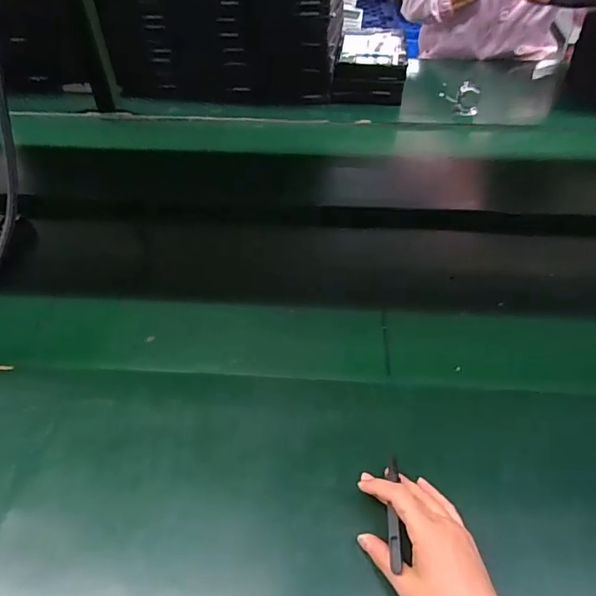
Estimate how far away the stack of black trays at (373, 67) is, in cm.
105.1
